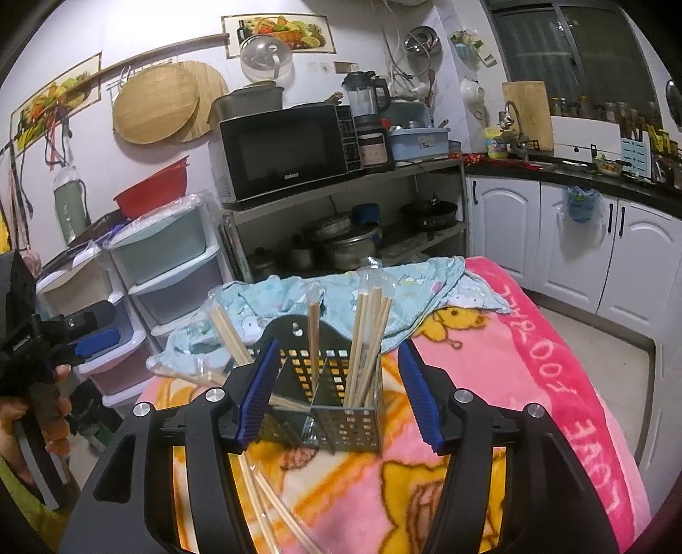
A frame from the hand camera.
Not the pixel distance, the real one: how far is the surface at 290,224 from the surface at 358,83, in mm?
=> 702mm
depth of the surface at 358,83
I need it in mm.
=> 822mm
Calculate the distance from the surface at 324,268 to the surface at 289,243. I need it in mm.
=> 203mm
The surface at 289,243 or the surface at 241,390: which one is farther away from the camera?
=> The surface at 289,243
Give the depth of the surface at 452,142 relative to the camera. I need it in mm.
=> 1197mm
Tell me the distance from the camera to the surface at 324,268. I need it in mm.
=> 1073mm
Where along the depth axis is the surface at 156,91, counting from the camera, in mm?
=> 642mm
